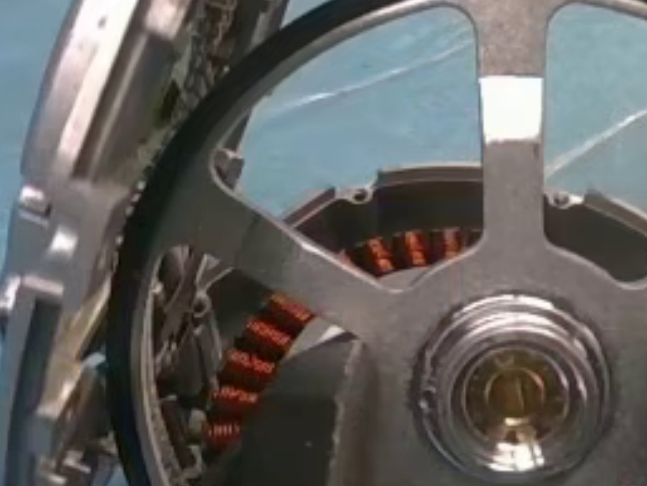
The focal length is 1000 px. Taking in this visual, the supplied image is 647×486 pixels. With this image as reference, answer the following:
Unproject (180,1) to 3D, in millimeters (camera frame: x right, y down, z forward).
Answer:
(-12, -21, 88)

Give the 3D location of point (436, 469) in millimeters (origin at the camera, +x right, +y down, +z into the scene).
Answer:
(11, 22, 94)

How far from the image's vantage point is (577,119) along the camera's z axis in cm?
27.3

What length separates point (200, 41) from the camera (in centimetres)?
9.6

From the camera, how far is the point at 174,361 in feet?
0.366

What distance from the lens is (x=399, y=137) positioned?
26.3cm

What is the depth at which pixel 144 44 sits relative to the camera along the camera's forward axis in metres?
0.087

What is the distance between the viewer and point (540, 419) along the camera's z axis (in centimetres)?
9.2

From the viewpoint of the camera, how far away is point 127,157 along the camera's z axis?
0.088m

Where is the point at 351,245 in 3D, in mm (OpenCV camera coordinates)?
(5, 1, 150)

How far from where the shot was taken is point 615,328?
91mm

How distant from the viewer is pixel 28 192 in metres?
0.083
